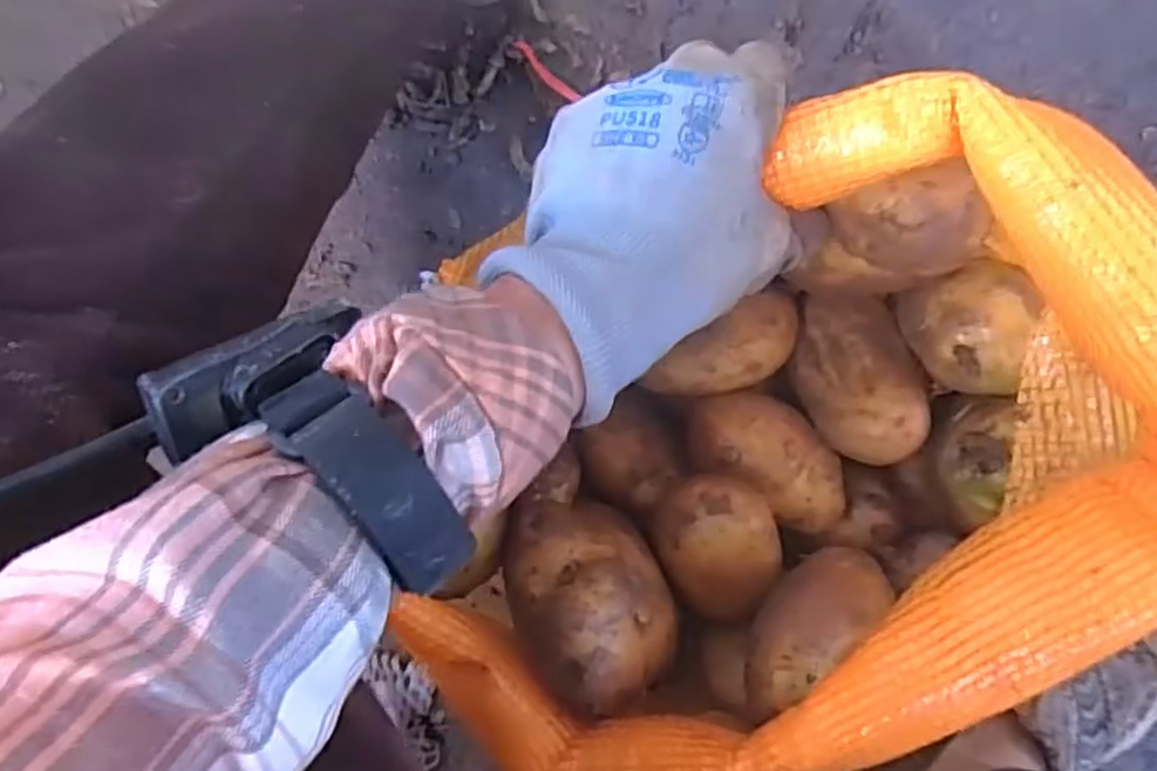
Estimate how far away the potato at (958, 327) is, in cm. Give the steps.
Opposite edges: (894, 312), (1041, 312)
True span ≈ 6.4 cm
Apparent span = 1041 − 894 = 147 px
Focal length ≈ 820 px
Depth = focal length × true span ÷ apparent span = 820 × 6.4 ÷ 147 = 35.7 cm
